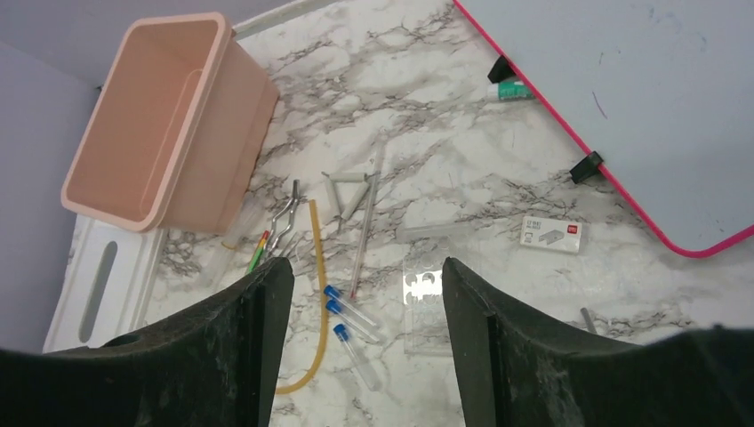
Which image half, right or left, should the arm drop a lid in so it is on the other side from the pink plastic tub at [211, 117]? Right.
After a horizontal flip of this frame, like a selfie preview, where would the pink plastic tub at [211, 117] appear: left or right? Right.
